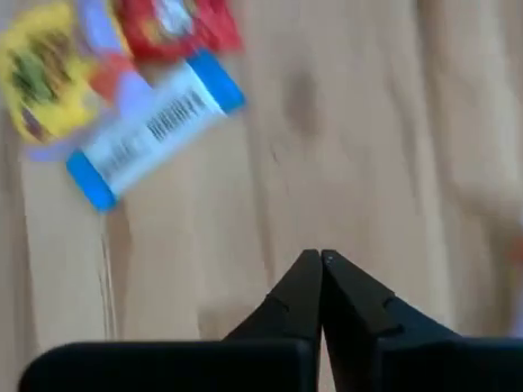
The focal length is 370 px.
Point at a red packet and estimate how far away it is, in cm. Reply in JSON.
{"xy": [171, 27], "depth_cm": 19.4}
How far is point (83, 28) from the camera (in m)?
0.182
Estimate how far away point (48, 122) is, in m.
0.185
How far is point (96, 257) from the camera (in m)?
0.195
